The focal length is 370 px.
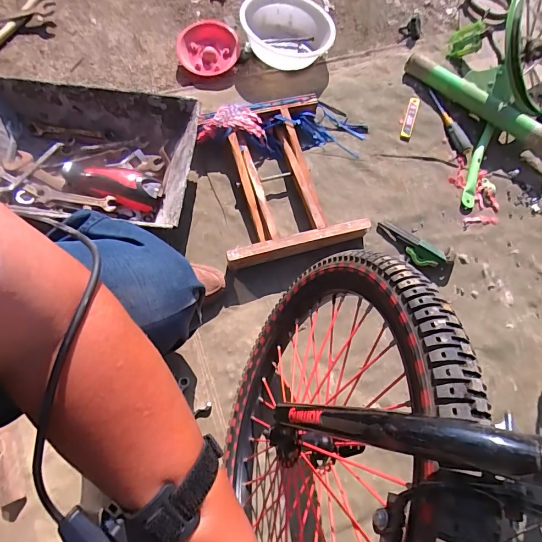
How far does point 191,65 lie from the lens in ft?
3.30

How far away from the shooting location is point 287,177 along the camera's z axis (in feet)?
2.84

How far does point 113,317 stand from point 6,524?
2.105 ft

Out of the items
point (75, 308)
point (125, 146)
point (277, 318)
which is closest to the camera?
point (75, 308)

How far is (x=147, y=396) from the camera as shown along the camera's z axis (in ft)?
0.82

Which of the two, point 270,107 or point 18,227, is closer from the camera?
point 18,227

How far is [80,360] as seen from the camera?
0.23 meters

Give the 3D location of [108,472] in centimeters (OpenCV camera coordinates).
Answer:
(-10.4, 13.0, 24.1)

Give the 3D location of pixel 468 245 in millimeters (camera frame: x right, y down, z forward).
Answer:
(446, -57, 847)

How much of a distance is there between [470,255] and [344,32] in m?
0.72

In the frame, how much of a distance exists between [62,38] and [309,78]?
2.336 feet

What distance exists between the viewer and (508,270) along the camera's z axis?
825 mm

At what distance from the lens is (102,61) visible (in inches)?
40.56

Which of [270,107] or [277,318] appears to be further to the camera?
[270,107]

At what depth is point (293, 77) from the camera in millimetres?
1028

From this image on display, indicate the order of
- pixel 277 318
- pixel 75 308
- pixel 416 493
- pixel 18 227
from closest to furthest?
pixel 18 227 → pixel 75 308 → pixel 416 493 → pixel 277 318

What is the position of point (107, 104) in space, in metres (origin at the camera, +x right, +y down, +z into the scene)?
(-0.371, -0.377, 0.850)

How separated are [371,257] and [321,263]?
12.9 cm

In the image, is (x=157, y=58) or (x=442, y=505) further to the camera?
(x=157, y=58)

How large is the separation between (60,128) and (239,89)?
0.47m

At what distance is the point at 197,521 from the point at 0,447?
0.58 m

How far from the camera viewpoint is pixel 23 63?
3.404ft

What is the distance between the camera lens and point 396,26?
105.4 centimetres
